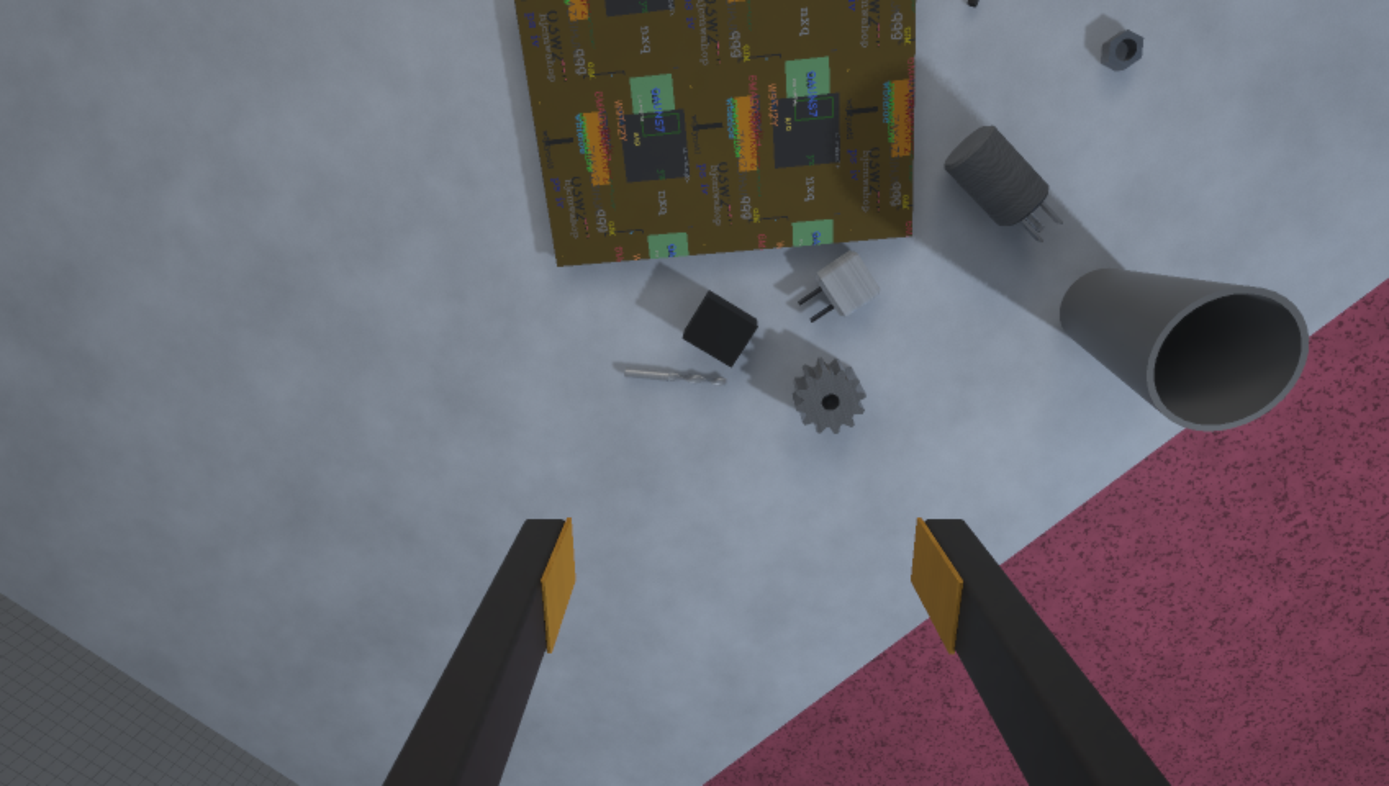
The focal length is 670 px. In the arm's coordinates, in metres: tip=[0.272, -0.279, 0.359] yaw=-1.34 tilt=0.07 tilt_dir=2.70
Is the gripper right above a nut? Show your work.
Nut: at (1132, 49)
Where the gripper would land: (736, 292)
Gap right in the image ≈ 0.200 m
Gap up in the image ≈ 0.128 m
Image right, in the arm's axes = (cos(yaw), sin(yaw)) = (cos(-1.34), sin(-1.34)) = (0.229, -0.973)
Image up, in the arm's axes = (-sin(yaw), cos(yaw)) = (0.973, 0.229)
Move = gap right × image right + gap up × image up = 0.200 × (0.229, -0.973) + 0.128 × (0.973, 0.229) = (0.170, -0.165) m
New position = tip + move = (0.272, -0.279) + (0.170, -0.165) = (0.442, -0.444) m
Length of the move = √(0.170² + (-0.165)²) = 0.237 m
Lined up (within 0.02 m)? 0.237 ≥ 0.02, so no
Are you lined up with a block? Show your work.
Block: at (719, 328)
Where the gripper would land: (736, 292)
Gap right in the image ≈ -0.009 m
Gap up in the image ≈ -0.017 m
Image right, in the arm's axes = (cos(yaw), sin(yaw)) = (cos(-1.34), sin(-1.34)) = (0.229, -0.973)
Image up, in the arm's axes = (-sin(yaw), cos(yaw)) = (0.973, 0.229)
Move = gap right × image right + gap up × image up = -0.009 × (0.229, -0.973) + (-0.017) × (0.973, 0.229) = (-0.019, 0.005) m
New position = tip + move = (0.272, -0.279) + (-0.019, 0.005) = (0.253, -0.274) m
Length of the move = √((-0.019)² + 0.005²) = 0.01965 m
Lined up (within 0.02 m)? 0.01965 < 0.02, so yes
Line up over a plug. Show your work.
Plug: at (844, 285)
Where the gripper would land: (736, 292)
Gap right in the image ≈ 0.060 m
Gap up in the image ≈ 0.007 m
Image right, in the arm's axes = (cos(yaw), sin(yaw)) = (cos(-1.34), sin(-1.34)) = (0.229, -0.973)
Image up, in the arm's axes = (-sin(yaw), cos(yaw)) = (0.973, 0.229)
Move = gap right × image right + gap up × image up = 0.060 × (0.229, -0.973) + 0.007 × (0.973, 0.229) = (0.021, -0.057) m
New position = tip + move = (0.272, -0.279) + (0.021, -0.057) = (0.293, -0.336) m
Length of the move = √(0.021² + (-0.057)²) = 0.061 m
Lined up already (within 0.02 m)? 0.061 ≥ 0.02, so no
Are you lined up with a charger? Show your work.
Charger: at (999, 180)
Where the gripper would land: (736, 292)
Gap right in the image ≈ 0.132 m
Gap up in the image ≈ 0.064 m
Image right, in the arm's axes = (cos(yaw), sin(yaw)) = (cos(-1.34), sin(-1.34)) = (0.229, -0.973)
Image up, in the arm's axes = (-sin(yaw), cos(yaw)) = (0.973, 0.229)
Move = gap right × image right + gap up × image up = 0.132 × (0.229, -0.973) + 0.064 × (0.973, 0.229) = (0.092, -0.114) m
New position = tip + move = (0.272, -0.279) + (0.092, -0.114) = (0.364, -0.393) m
Length of the move = √(0.092² + (-0.114)²) = 0.146 m
Lined up (within 0.02 m)? 0.146 ≥ 0.02, so no
